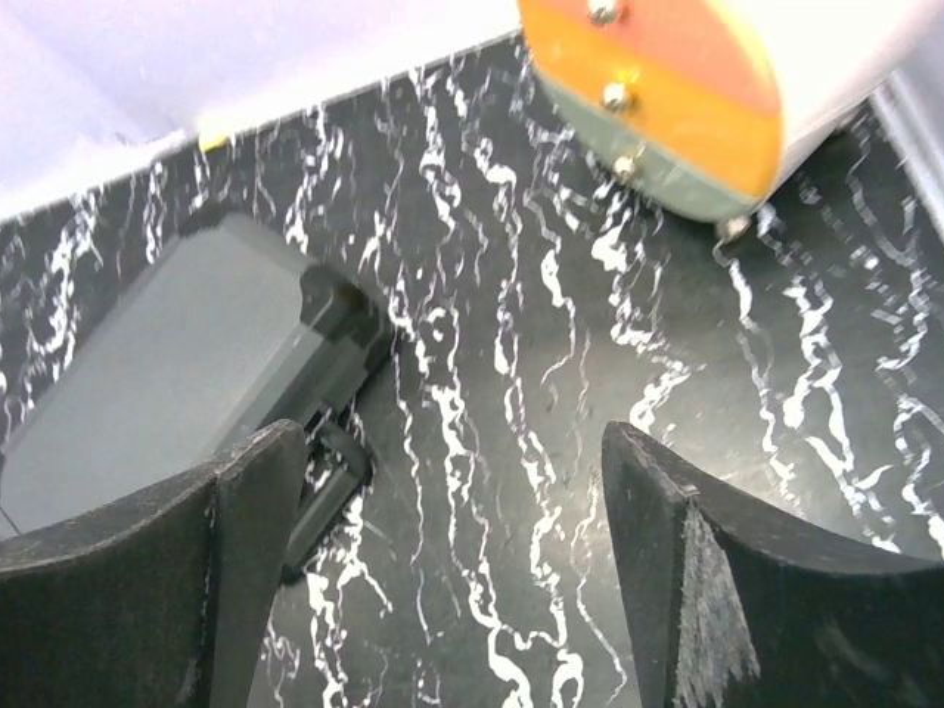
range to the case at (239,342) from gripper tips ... 39.4 cm
